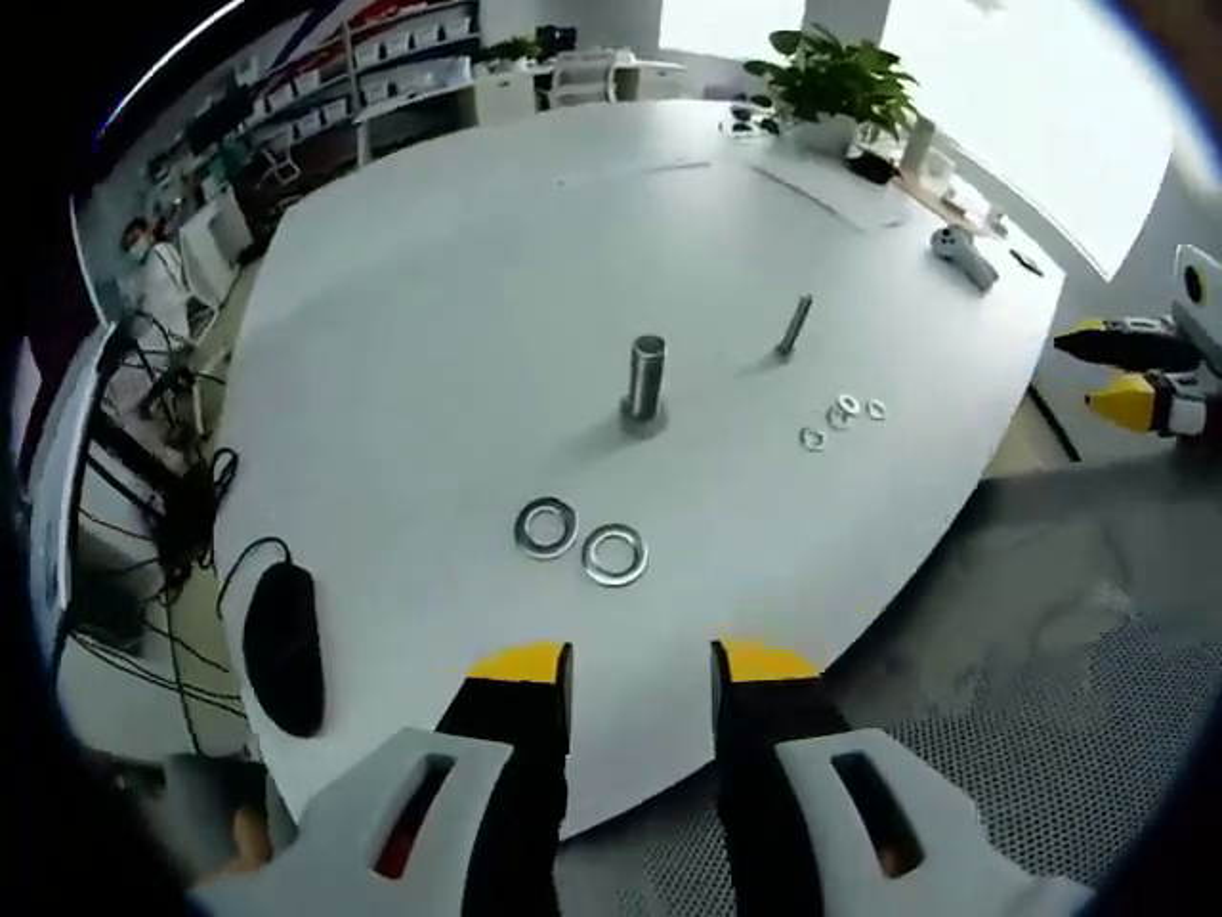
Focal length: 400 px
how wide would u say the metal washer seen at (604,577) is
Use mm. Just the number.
36

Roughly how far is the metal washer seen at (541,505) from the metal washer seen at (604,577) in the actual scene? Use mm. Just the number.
57

